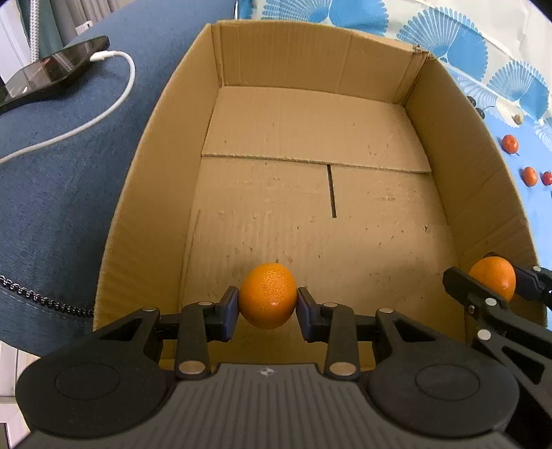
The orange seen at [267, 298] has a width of 3.2 cm.
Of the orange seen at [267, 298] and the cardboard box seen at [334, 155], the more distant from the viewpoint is the cardboard box.
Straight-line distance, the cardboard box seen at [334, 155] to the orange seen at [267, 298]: 19.4 cm.
